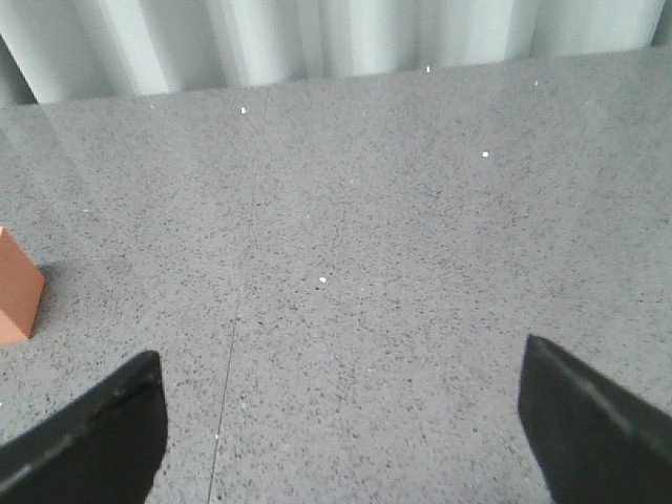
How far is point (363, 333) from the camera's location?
359 millimetres

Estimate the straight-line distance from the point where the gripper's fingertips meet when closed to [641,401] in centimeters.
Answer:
5.7

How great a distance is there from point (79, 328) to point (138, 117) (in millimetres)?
284

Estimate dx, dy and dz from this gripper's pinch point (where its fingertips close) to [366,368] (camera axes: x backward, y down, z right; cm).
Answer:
(-22.4, 5.2, 2.0)

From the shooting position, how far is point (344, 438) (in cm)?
30.9

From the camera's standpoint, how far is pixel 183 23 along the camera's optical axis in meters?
0.573

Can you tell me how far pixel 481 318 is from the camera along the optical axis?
1.179 ft

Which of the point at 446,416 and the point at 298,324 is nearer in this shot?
the point at 446,416

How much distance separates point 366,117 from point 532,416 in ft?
1.532

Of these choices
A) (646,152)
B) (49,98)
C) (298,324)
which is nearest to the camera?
(298,324)

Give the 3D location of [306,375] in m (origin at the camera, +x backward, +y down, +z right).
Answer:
(-0.340, 0.089, -0.017)

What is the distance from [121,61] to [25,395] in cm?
40.3

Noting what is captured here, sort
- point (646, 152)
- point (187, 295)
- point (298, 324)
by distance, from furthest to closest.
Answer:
1. point (646, 152)
2. point (187, 295)
3. point (298, 324)

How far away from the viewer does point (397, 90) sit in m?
0.574

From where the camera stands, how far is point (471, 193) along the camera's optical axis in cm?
44.9

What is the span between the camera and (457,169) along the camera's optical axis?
473mm

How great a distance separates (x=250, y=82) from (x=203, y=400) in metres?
0.415

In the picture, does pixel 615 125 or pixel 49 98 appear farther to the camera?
pixel 49 98

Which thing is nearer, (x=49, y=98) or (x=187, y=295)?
(x=187, y=295)

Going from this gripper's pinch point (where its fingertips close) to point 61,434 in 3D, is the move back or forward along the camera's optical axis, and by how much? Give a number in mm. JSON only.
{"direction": "back", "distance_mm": 37}

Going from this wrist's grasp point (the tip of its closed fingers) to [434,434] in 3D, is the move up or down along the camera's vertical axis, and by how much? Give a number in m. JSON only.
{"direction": "down", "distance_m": 0.083}

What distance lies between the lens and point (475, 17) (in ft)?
1.912

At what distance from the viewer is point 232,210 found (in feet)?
1.507

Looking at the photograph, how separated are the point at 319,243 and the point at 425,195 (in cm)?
10.5

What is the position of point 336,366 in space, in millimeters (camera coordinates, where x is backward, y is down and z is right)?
(-343, 84, 3)

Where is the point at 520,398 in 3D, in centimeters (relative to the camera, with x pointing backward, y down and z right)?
(-11.6, 3.5, 4.2)

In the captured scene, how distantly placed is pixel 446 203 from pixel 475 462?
0.217 meters
